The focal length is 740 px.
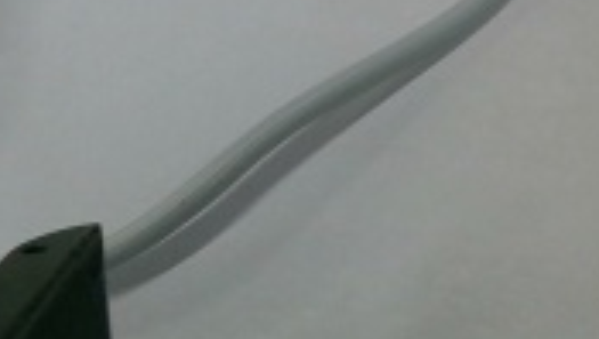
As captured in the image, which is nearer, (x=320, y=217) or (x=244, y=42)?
(x=320, y=217)

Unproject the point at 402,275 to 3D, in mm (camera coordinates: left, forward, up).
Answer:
(-23, 168, -24)

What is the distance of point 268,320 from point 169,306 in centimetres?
2.3

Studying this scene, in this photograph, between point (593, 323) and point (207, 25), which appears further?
point (207, 25)

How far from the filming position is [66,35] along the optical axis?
215 mm

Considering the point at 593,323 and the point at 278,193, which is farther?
the point at 278,193

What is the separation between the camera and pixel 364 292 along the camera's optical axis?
0.545ft

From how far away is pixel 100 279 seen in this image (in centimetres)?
9.5

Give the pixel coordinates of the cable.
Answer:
(347, 87)

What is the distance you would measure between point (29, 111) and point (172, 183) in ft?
0.157

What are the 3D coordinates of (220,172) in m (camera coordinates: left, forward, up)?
(0.019, 0.183, -0.001)

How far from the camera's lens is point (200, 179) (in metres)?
0.181

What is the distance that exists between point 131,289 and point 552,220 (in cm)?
9.9

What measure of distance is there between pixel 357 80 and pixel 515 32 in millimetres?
47

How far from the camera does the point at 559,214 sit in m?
0.174

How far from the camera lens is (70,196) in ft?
0.608

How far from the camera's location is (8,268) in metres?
0.085

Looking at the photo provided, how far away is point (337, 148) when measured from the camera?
18.8 centimetres
